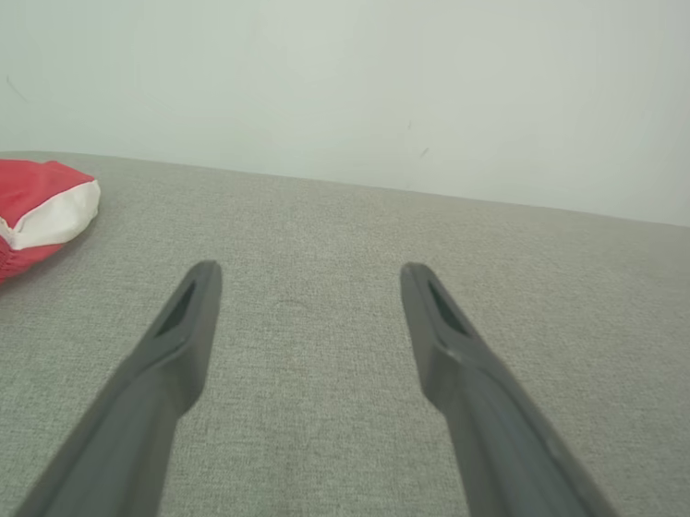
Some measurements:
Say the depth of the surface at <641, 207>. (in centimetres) 78.5 cm
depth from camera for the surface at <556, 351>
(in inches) 11.8 in
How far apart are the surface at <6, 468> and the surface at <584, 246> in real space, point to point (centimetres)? 47.7 cm
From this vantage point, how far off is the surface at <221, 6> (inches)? 21.6 in
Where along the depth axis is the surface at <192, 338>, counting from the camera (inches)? 3.2 in
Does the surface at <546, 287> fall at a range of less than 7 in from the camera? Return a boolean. False
